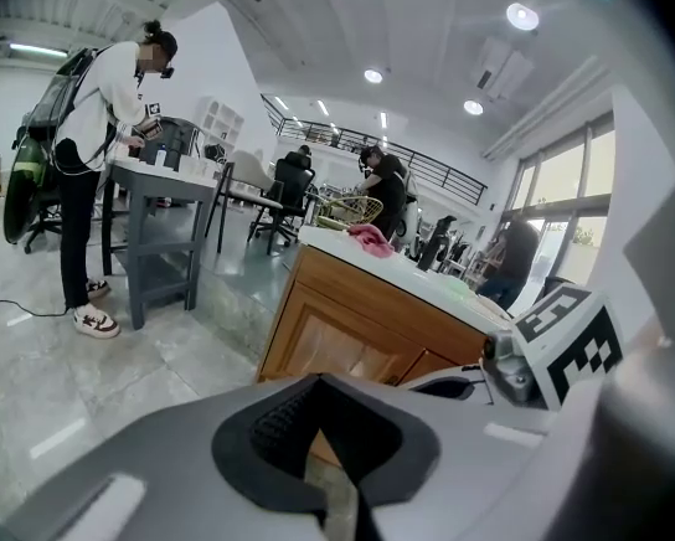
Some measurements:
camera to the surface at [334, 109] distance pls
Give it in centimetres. 561.3 centimetres.
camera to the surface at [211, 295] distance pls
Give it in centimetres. 91.4 centimetres.
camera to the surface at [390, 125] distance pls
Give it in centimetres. 536.3 centimetres.
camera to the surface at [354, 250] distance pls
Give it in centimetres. 31.1 centimetres.
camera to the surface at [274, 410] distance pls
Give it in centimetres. 6.7 centimetres.
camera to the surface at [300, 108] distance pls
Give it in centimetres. 581.1 centimetres.
